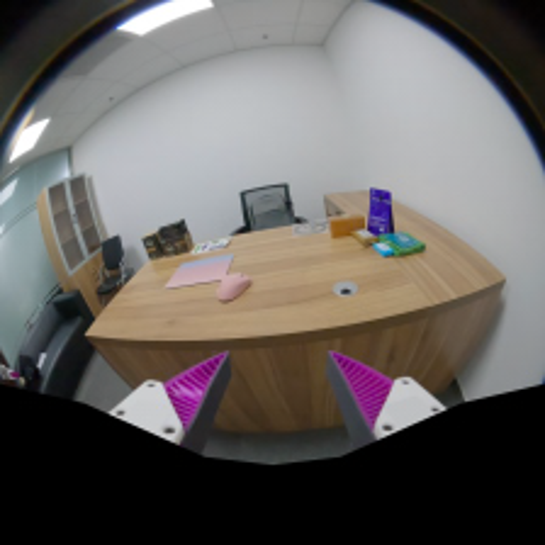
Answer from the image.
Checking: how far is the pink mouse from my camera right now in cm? 61.7 centimetres
